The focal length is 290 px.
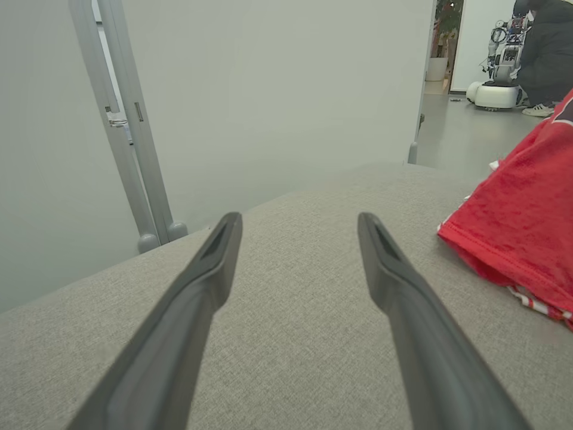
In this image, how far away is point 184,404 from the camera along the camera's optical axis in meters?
0.064

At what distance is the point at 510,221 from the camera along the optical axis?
26.2cm

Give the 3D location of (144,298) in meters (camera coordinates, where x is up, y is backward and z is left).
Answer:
(-0.078, -0.272, 0.132)

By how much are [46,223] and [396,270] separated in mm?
612

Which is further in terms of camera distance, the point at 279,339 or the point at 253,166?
the point at 253,166

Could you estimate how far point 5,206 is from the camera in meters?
0.453

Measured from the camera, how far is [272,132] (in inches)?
29.83

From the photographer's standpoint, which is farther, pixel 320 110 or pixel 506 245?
pixel 320 110

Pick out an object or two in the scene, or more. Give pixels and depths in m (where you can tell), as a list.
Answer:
- person [555,47]
- pale wall [274,89]: 0.716 m

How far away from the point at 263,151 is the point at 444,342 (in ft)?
2.388

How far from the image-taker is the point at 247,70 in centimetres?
65.3

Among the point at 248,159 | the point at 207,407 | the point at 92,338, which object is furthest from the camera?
the point at 248,159

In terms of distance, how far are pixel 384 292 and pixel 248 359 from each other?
6.07 inches

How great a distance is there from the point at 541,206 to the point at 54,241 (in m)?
0.697

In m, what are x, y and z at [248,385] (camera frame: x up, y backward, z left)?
(-0.111, -0.192, 0.024)

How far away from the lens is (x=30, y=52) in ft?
1.347

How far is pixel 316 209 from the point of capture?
418 mm

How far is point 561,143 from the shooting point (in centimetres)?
24.2
